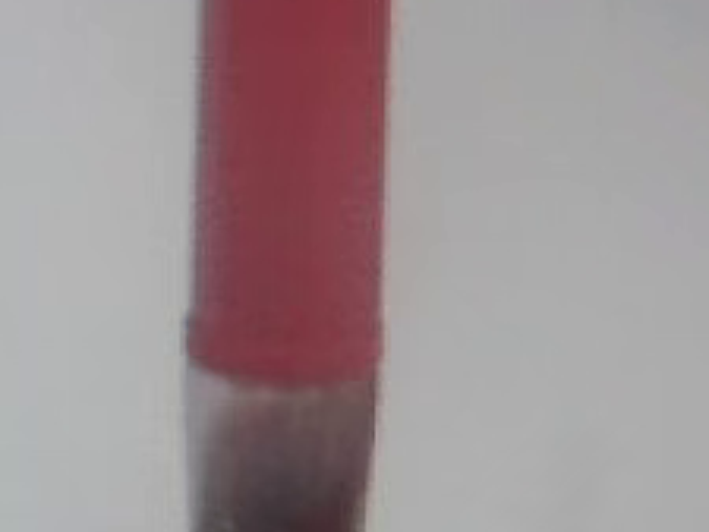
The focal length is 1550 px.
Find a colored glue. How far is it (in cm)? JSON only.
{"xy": [288, 234], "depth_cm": 9.6}
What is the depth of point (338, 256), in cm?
9.6
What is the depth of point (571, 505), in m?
0.46
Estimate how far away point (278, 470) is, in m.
0.10
